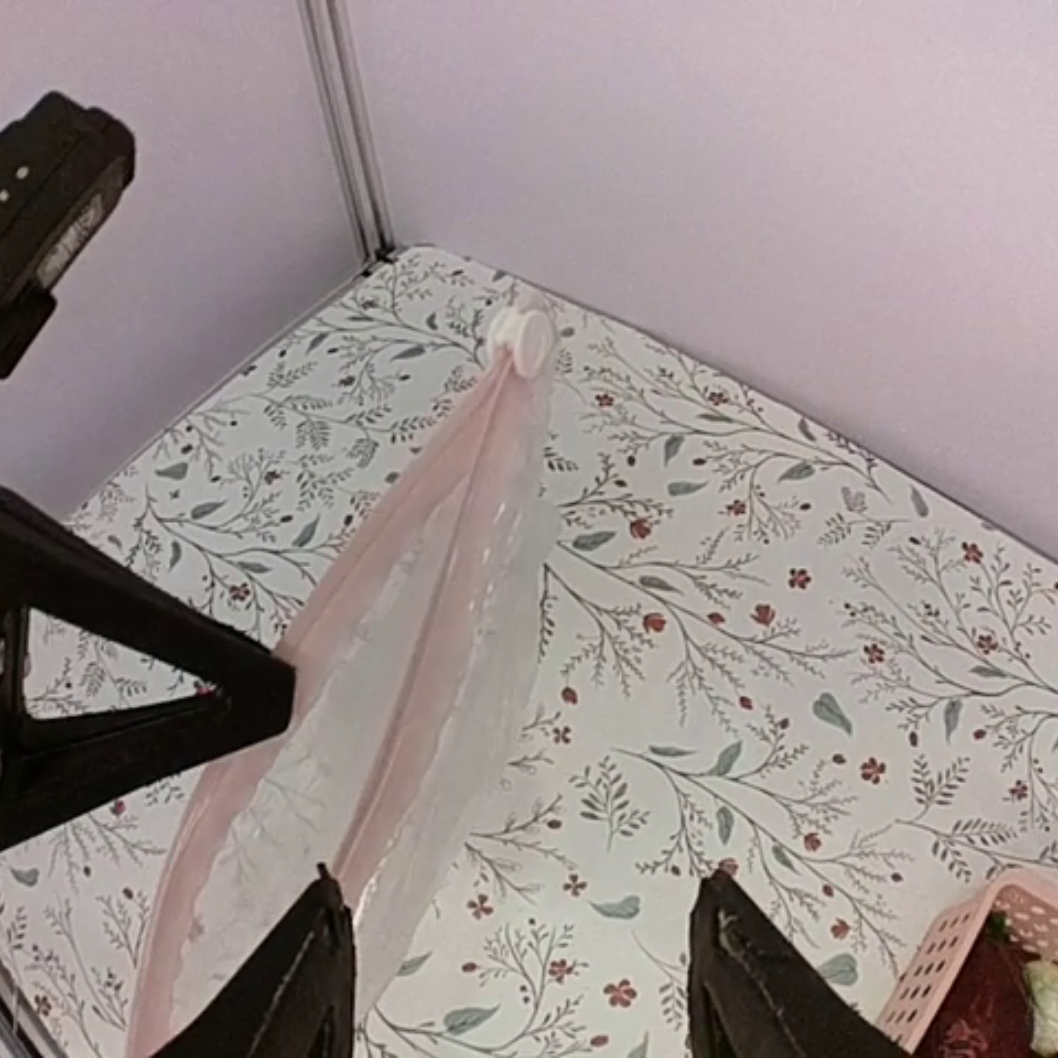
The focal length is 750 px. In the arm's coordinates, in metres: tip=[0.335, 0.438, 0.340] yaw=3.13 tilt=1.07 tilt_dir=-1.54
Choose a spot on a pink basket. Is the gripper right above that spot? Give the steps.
Pink basket: at (1050, 924)
Spot straight below the gripper: (567, 975)
Gap right in the image ~ 0.256 m
Gap up in the image ~ -0.020 m (measured in the arm's xy plane; from this camera angle, the point appears above the landing spot)
Image right, in the arm's axes = (cos(yaw), sin(yaw)) = (cos(3.13), sin(3.13)) = (-1.000, 0.012)
Image up, in the arm's axes = (-sin(yaw), cos(yaw)) = (-0.012, -1.000)
Move = gap right * image right + gap up * image up = 0.256 * (-1.000, 0.012) + (-0.020) * (-0.012, -1.000) = (-0.256, 0.023) m
Target = tip + move = (0.335, 0.438) + (-0.256, 0.023) = (0.079, 0.461) m
Distance to move = sqrt((-0.256)**2 + 0.023**2) = 0.257 m
Lined up (within 0.02 m)? 0.257 >= 0.02, so no
